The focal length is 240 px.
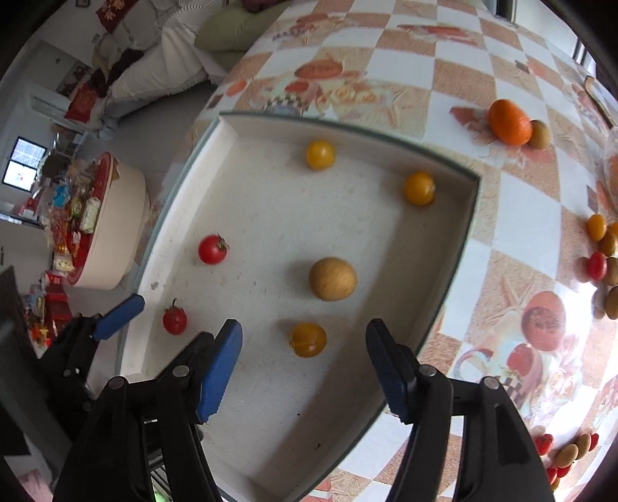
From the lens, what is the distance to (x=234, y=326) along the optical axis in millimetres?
103

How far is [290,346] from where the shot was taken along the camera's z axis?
15.1 cm

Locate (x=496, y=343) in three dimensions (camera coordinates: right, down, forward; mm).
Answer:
(126, 51, 110)

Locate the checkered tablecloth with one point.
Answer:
(456,73)

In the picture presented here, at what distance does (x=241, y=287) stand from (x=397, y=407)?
5.25 inches

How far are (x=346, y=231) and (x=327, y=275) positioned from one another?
0.04 metres

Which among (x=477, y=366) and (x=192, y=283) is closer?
(x=477, y=366)

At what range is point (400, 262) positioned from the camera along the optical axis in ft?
0.45

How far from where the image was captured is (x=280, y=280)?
161mm

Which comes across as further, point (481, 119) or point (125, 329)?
point (125, 329)

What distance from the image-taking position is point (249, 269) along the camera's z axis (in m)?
0.17

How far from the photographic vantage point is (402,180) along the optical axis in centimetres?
14.4

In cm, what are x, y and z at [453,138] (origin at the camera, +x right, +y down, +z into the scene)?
(11.5, -9.5, 13.6)

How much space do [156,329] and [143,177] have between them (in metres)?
1.26

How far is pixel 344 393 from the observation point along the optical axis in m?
0.14

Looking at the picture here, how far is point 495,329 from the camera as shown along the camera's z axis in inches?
4.40

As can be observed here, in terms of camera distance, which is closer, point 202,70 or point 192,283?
point 192,283

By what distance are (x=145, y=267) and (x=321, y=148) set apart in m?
0.17
